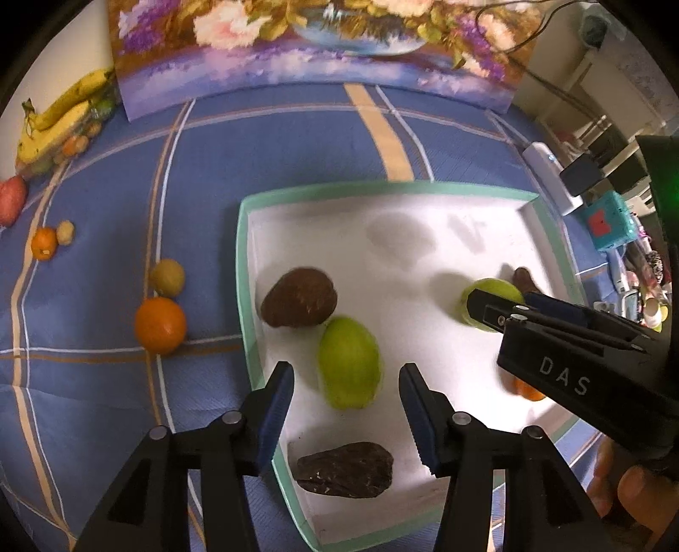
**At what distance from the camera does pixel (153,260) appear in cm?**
15.6 cm

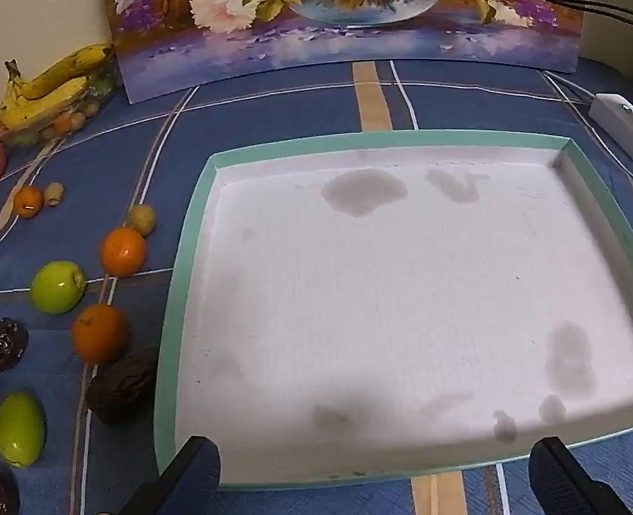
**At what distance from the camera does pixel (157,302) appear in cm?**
24.8 cm

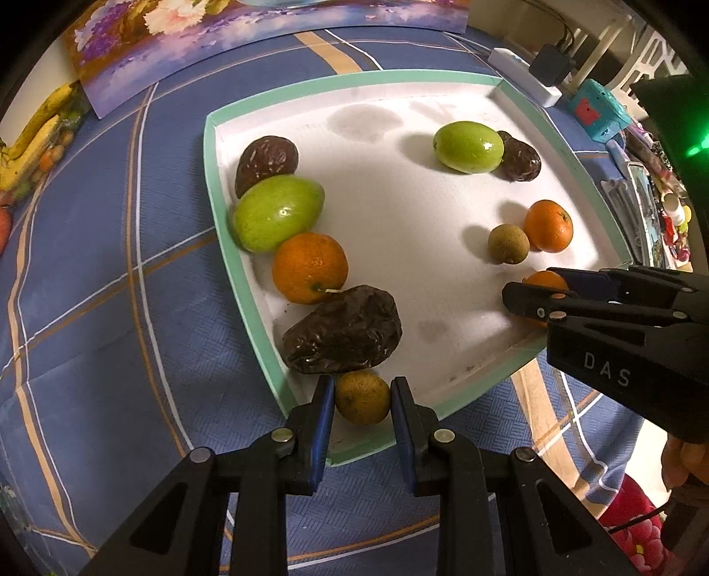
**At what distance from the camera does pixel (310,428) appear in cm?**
7.8 cm

